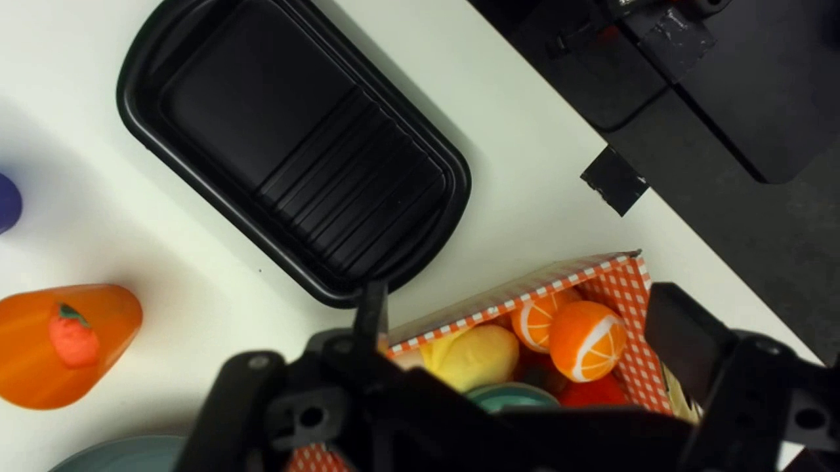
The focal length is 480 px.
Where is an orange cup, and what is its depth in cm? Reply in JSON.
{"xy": [29, 347], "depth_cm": 33.9}
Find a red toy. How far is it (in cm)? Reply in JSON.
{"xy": [75, 339], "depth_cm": 33.4}
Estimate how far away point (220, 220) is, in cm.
38.1
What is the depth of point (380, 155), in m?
0.378
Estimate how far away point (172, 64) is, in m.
0.354
